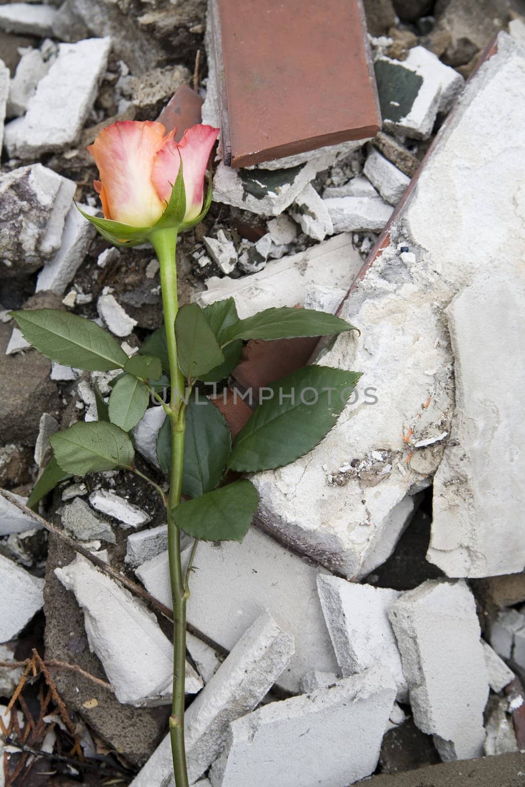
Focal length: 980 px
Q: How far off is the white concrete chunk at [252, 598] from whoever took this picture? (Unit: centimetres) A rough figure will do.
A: 46cm
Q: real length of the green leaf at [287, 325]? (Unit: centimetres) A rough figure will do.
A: 5cm
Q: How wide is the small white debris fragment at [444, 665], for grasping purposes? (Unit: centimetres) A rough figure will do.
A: 4cm
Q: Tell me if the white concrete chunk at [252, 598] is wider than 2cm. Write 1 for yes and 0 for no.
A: 1
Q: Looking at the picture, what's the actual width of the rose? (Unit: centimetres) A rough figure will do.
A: 5cm
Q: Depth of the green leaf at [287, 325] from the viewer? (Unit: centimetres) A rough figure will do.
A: 39cm
